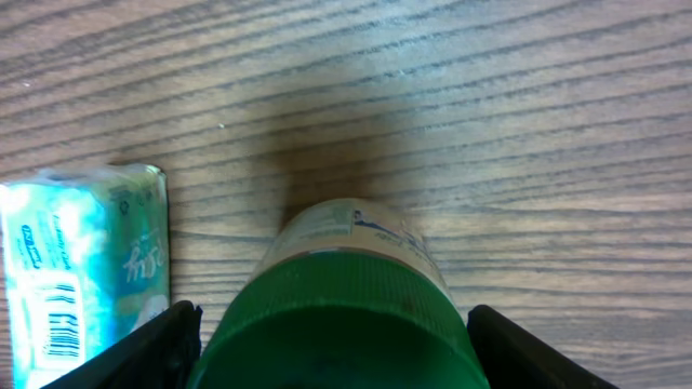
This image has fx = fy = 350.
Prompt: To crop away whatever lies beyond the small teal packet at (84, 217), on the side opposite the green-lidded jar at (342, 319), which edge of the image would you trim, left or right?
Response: left

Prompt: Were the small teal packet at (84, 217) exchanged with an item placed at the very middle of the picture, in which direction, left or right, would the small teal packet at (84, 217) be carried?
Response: right

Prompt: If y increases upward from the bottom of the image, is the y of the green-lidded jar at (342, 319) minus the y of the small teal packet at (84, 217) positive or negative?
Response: negative

